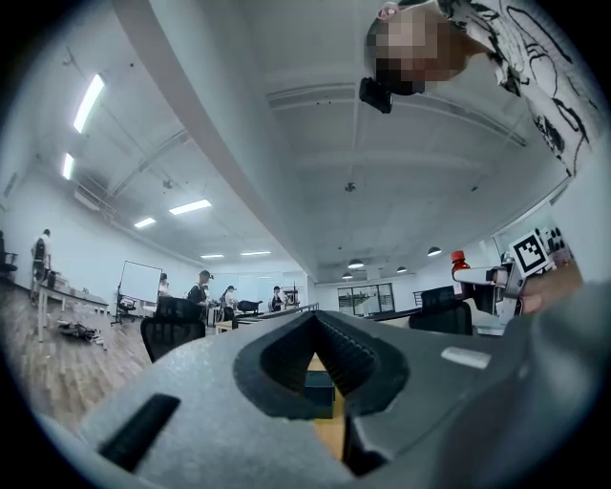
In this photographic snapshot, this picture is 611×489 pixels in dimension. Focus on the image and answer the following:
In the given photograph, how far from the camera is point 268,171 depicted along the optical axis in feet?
5.49

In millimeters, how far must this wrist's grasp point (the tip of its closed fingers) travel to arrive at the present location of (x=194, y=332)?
1257

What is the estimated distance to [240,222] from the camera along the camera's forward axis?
14.704 feet

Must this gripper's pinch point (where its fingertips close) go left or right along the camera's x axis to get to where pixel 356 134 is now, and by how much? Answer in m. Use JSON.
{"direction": "right", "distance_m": 0.817}

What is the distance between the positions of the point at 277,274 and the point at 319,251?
2.18 m

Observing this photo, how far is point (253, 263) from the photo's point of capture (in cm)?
627.2

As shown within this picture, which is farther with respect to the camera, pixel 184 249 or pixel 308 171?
pixel 184 249

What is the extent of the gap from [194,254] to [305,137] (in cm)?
692.1

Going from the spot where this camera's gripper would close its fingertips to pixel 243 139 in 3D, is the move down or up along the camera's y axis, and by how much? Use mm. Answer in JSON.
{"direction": "up", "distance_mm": 974}

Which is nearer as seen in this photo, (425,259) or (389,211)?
(389,211)

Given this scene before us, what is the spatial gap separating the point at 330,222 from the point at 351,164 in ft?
7.15

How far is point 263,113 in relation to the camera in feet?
4.67

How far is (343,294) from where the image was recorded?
712.3 centimetres

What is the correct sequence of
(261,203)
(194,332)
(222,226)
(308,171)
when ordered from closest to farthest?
(194,332), (261,203), (308,171), (222,226)

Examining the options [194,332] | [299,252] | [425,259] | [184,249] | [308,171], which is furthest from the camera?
[425,259]

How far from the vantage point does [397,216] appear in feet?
14.01

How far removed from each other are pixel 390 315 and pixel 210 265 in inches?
305.13

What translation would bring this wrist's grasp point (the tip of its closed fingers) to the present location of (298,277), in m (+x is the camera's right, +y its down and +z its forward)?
(-0.414, 1.417, 5.714)

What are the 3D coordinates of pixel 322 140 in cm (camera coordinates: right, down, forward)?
(24.3, -175.8, 219.1)

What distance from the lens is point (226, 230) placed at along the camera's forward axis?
489.5 centimetres

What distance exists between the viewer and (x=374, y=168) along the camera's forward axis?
271.6 centimetres

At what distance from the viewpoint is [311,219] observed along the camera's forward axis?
4.42 m

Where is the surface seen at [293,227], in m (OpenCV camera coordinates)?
(-0.282, -0.274, 2.747)

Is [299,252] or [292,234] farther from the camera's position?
[299,252]

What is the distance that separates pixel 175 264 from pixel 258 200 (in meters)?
6.35

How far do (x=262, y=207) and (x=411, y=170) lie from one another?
3301 millimetres

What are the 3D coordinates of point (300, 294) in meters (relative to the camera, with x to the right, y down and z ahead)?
(-0.315, 2.101, 5.512)
